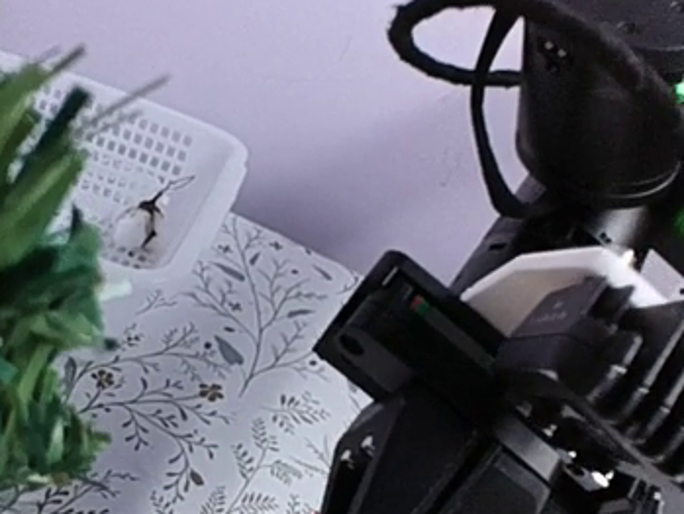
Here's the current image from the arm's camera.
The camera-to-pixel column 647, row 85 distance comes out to 116 millimeters.
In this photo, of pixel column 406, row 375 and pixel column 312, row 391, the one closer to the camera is pixel column 406, row 375.
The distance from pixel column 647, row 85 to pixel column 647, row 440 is 65 millimeters.
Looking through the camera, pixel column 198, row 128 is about 553 millimeters away.
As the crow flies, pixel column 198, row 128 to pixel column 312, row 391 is 240 millimeters.
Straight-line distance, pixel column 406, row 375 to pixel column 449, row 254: 571 millimeters.
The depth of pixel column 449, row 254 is 734 millimeters.
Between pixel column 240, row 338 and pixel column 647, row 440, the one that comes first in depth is pixel column 647, row 440.
